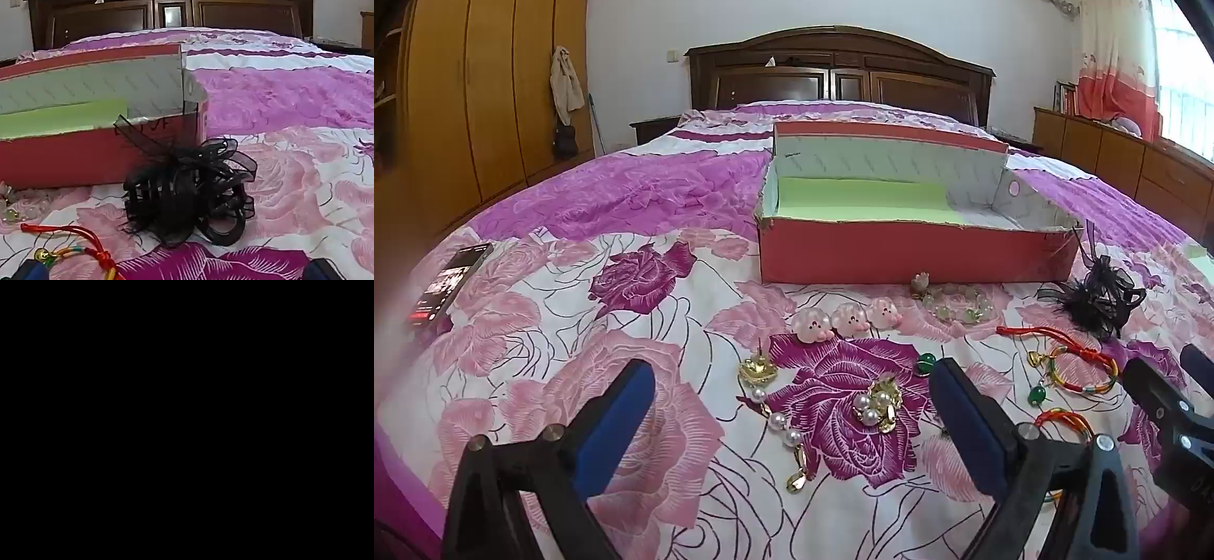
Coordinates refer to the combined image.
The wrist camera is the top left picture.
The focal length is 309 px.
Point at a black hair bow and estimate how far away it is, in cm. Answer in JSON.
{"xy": [192, 191], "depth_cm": 17.0}
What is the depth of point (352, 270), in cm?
12.8
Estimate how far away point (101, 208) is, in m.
0.20
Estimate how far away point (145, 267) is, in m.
0.15
